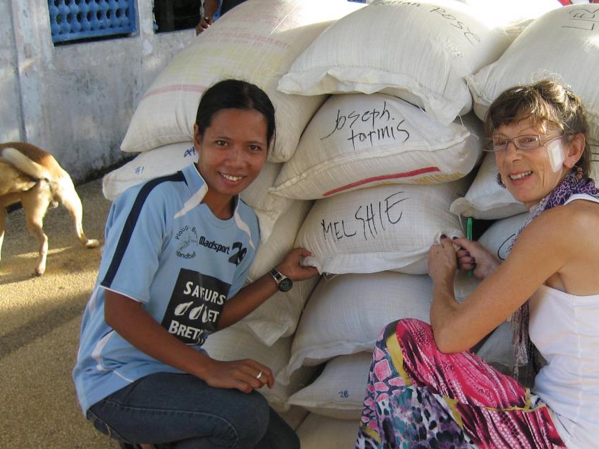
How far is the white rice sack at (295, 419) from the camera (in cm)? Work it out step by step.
Endpoints: (280, 411), (299, 426)
Real span ≈ 7.5 cm
Span in the image = sqrt((299 - 280)^2 + (426 - 411)^2) = 24 px
Focal length ≈ 790 px
Distance from the camera = focal length * real span / span in the image = 790 * 7.5 / 24 = 246.9 cm
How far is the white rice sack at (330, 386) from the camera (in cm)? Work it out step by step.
Endpoints: (289, 398), (364, 398)
Real span ≈ 21.2 cm
Span in the image = 364 - 289 = 75 px
Distance from the camera = focal length * real span / span in the image = 790 * 21.2 / 75 = 223.3 cm
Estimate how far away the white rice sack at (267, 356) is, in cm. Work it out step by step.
Endpoints: (207, 341), (289, 408)
Real span ≈ 31.3 cm
Span in the image = sqrt((289 - 207)^2 + (408 - 341)^2) = 106 px
Distance from the camera = focal length * real span / span in the image = 790 * 31.3 / 106 = 233.3 cm
